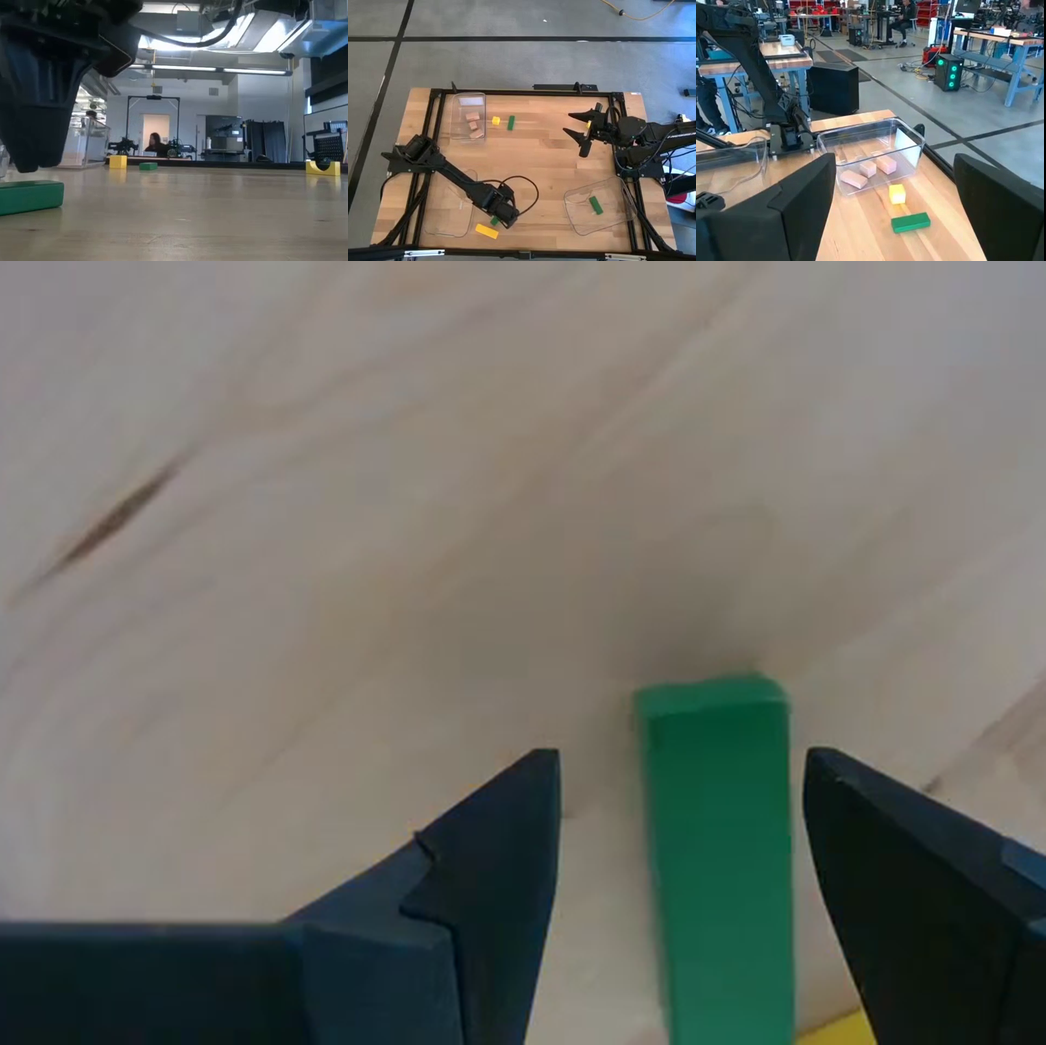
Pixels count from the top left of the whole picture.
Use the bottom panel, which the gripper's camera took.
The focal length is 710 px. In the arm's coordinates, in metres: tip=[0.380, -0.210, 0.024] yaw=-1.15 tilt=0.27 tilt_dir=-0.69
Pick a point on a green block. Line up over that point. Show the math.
Green block: at (713, 833)
Where the gripper would land: (646, 754)
Offset right in the image ≈ 0.012 m
Offset up in the image ≈ -0.016 m
Image right, in the arm's axes = (cos(yaw), sin(yaw)) = (cos(-1.15), sin(-1.15)) = (0.408, -0.913)
Image up, in the arm's axes = (-sin(yaw), cos(yaw)) = (0.913, 0.408)
Move = offset right × image right + offset up × image up = 0.012 × (0.408, -0.913) + (-0.016) × (0.913, 0.408) = (-0.010, -0.017) m
Goal = tip + move = (0.380, -0.210) + (-0.010, -0.017) = (0.370, -0.227) m
Length of the move = √((-0.010)² + (-0.017)²) = 0.01972 m
Lined up before the move (within 0.02 m)? 0.01972 < 0.02, so yes
